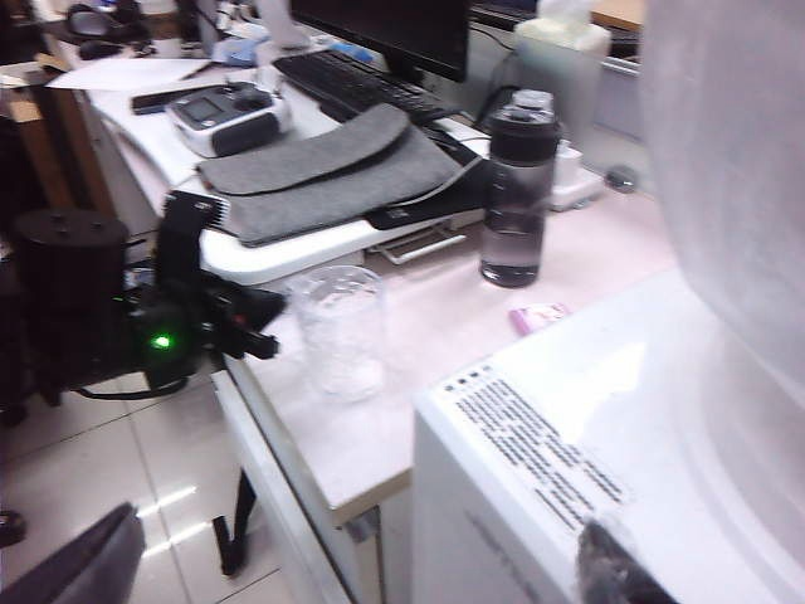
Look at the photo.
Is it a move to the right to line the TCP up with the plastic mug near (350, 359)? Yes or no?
no
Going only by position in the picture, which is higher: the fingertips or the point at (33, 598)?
the fingertips
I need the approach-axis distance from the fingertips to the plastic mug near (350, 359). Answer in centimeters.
roughly 32.5 centimeters
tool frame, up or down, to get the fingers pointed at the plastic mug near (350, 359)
down
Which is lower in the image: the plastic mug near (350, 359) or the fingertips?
the fingertips
